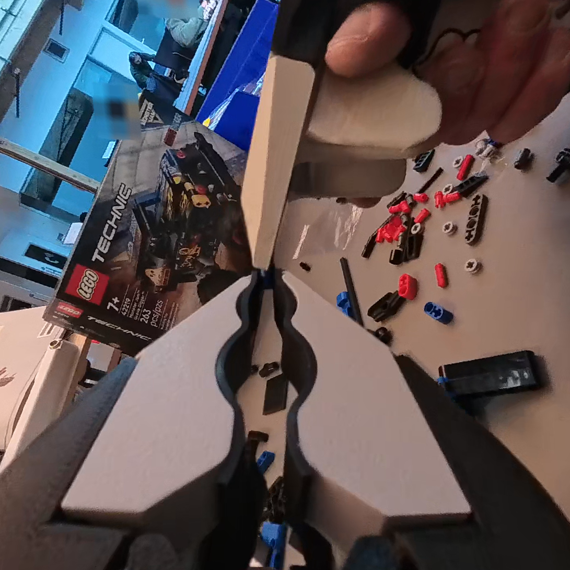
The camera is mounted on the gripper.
From the viewpoint, the surface at (417, 262) is farther than the surface at (304, 351) by approximately 0.18 m.
The z-distance from the camera to the surface at (446, 241) is 0.26 m.
The camera sees the surface at (313, 226) at a depth of 0.42 m.
The range from the camera to the surface at (298, 134) is 0.14 m.
